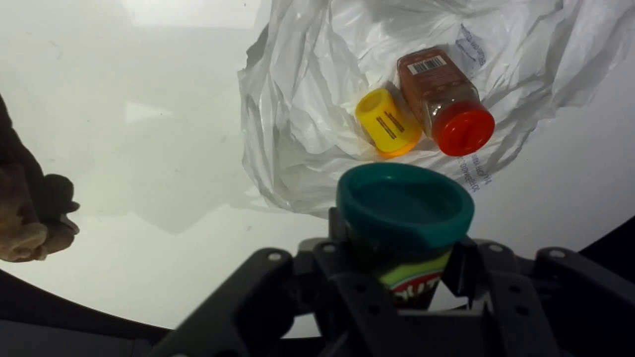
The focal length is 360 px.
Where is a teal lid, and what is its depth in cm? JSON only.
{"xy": [404, 206], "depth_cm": 14.2}
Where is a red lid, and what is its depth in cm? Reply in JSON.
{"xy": [464, 124], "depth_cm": 27.2}
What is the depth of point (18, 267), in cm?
47.8
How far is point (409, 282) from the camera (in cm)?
12.9
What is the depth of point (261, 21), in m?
0.306
